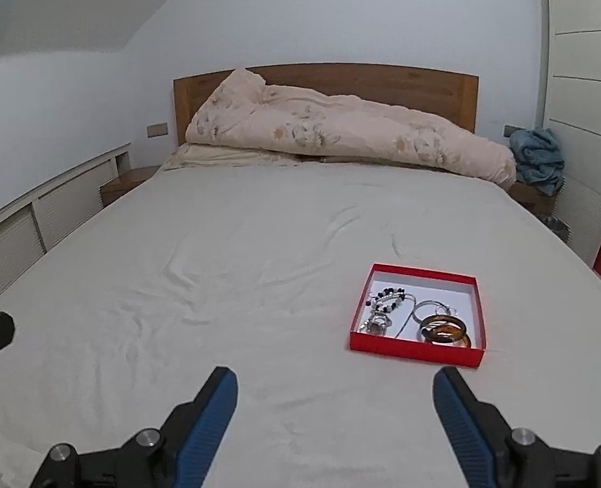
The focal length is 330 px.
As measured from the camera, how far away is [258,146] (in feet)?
5.002

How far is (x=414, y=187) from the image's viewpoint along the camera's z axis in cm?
117.5

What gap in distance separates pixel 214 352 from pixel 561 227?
1791 mm

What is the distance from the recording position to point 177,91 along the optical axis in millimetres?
1816

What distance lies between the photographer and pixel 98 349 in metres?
0.476

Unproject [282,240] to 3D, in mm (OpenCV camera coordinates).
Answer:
(-44, -9, 801)

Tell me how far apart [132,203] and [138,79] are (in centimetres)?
122.4

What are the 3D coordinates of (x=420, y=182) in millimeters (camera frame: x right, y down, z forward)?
(459, -247, 1217)

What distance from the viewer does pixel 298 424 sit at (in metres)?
0.355

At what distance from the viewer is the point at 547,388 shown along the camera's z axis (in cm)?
34.5

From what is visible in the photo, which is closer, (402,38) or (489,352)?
(489,352)

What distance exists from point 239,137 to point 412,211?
0.954 m

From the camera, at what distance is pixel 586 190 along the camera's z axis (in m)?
1.183

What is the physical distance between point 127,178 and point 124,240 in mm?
1272

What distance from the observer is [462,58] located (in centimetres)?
153.4

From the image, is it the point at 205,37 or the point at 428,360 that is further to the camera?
the point at 205,37

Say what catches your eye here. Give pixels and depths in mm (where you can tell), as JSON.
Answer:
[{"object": "shallow square red cardboard box", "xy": [416, 347], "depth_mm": 422}, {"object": "dark-and-white beaded strand", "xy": [386, 297]}]

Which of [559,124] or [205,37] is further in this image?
[205,37]
